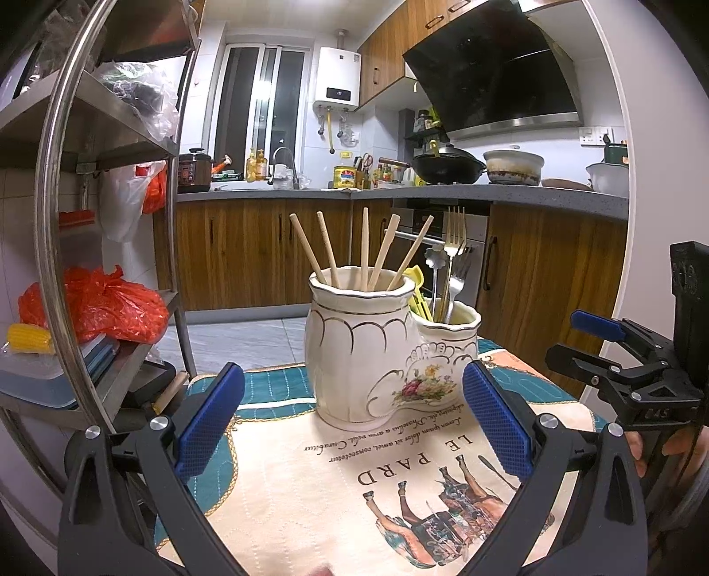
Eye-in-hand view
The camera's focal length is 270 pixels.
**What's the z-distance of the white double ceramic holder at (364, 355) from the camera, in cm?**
18.9 cm

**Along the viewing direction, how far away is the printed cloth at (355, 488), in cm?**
16.2 cm

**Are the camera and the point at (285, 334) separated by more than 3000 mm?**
no

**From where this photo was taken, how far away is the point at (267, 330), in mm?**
1506 mm

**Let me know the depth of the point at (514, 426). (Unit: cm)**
6.0 cm

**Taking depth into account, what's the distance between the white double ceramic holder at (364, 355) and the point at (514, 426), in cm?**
13.4 cm

